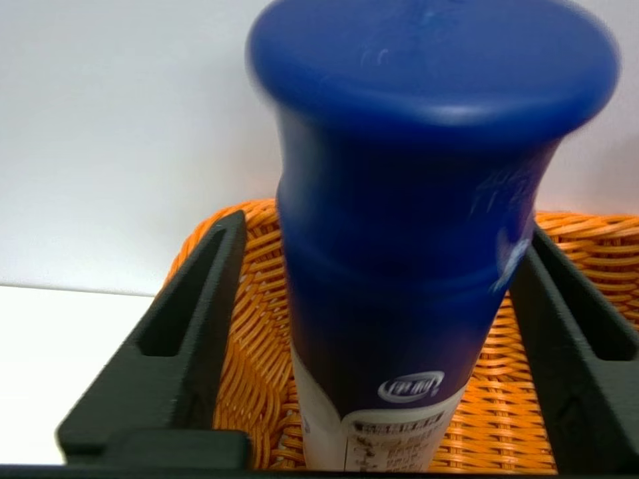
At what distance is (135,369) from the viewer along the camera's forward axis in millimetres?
73

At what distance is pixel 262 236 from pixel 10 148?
0.12 meters

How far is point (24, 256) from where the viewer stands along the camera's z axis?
0.26 meters

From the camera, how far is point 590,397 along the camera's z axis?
0.07 meters

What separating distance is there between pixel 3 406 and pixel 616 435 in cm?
27.1

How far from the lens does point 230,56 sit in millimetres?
156

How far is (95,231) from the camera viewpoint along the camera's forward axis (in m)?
0.23

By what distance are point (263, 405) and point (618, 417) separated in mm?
154

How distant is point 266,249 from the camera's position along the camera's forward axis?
0.19 m

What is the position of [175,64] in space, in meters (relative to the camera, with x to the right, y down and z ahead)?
(-0.053, -0.065, 0.161)

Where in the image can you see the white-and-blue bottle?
[406, 199]

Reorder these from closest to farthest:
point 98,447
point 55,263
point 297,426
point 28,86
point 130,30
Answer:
1. point 98,447
2. point 130,30
3. point 28,86
4. point 297,426
5. point 55,263

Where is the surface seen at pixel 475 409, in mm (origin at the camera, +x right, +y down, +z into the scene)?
(74, 80, 201)

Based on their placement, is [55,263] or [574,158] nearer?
[574,158]

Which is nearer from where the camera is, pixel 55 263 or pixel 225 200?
pixel 225 200

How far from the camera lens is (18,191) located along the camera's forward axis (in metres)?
0.22

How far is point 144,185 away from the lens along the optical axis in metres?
0.21

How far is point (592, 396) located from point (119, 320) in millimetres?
252
